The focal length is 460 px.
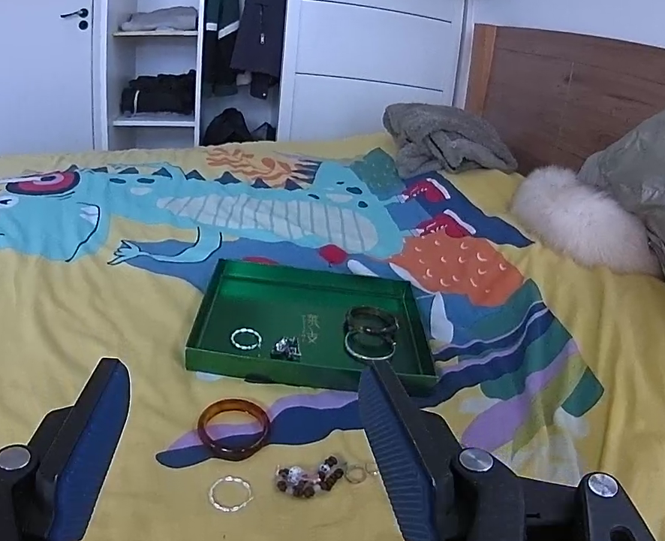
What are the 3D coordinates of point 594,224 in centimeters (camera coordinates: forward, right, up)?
(66.3, 42.9, 6.7)

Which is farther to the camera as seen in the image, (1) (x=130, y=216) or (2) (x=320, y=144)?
(2) (x=320, y=144)

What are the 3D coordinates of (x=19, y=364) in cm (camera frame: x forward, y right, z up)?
(45.4, -36.7, -11.9)

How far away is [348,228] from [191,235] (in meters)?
0.309

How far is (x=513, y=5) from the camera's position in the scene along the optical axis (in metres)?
1.356

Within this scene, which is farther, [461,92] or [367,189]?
[461,92]

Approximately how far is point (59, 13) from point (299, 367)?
227.8 cm

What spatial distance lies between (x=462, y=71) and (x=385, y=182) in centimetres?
91.9

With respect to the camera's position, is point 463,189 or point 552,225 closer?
point 552,225

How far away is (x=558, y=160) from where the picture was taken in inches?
45.53

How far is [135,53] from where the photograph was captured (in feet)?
6.135

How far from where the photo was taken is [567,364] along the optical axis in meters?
0.536

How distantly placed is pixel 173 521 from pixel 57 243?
56.0cm

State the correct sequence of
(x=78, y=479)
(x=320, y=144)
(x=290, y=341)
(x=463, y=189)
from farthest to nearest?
(x=320, y=144)
(x=463, y=189)
(x=290, y=341)
(x=78, y=479)

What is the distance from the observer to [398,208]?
102.4cm

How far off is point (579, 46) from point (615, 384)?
0.964m

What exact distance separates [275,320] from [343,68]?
4.493 ft

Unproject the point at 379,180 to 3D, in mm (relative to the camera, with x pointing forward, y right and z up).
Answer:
(1195, 126, 231)

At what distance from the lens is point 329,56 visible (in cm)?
166.3

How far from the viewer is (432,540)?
0.069m

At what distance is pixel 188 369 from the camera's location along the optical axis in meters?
0.518

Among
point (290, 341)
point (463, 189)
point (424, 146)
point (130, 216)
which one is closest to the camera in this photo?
point (290, 341)

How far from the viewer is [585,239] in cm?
67.2
